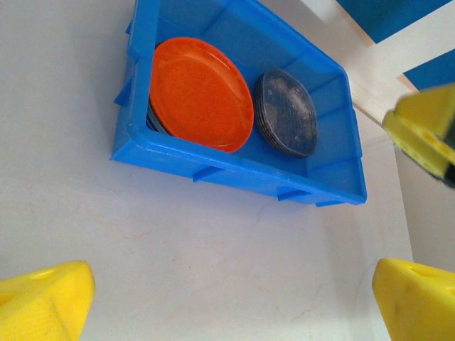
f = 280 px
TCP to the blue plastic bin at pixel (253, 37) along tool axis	38cm.
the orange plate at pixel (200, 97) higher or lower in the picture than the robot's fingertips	Higher.
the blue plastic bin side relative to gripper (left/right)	Right.
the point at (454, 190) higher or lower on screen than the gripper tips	Higher.
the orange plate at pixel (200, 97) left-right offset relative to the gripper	4cm to the left.
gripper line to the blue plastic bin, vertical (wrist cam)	7cm up.
